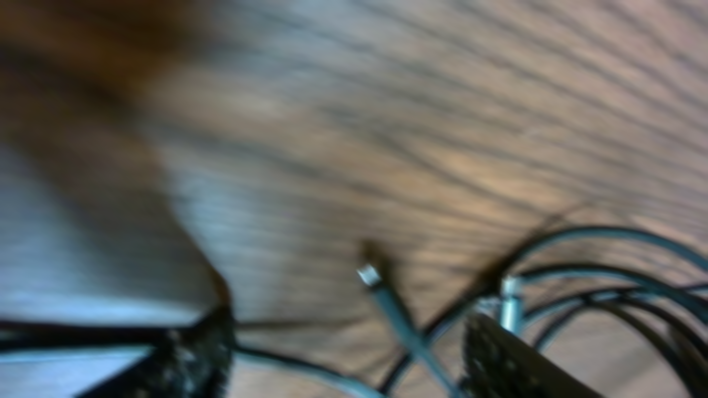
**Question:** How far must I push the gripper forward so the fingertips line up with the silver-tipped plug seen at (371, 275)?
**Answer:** 2.1 cm

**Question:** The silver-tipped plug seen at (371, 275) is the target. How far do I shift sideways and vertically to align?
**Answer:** right by 0.6 cm; up by 0.0 cm

